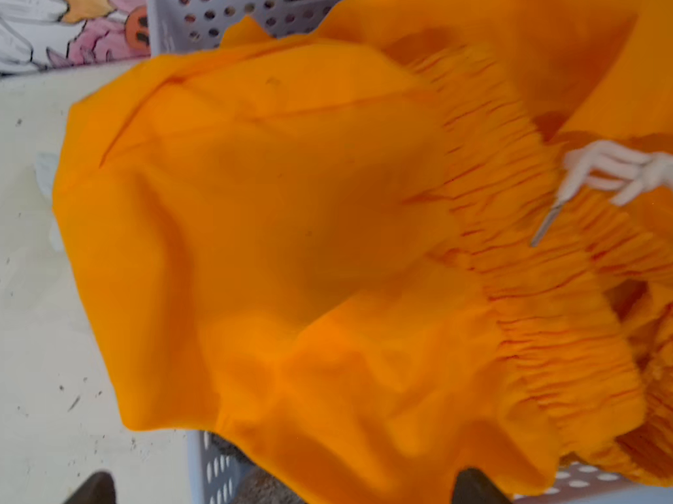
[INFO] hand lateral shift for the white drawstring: 14.3 centimeters to the right
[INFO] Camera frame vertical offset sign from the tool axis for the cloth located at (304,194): Up
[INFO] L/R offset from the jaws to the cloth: 0.8 centimeters to the right
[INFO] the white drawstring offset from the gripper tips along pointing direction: 10.5 centimeters
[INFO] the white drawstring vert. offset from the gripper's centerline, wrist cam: 3.3 centimeters up
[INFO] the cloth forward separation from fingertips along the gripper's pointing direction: 8.5 centimeters
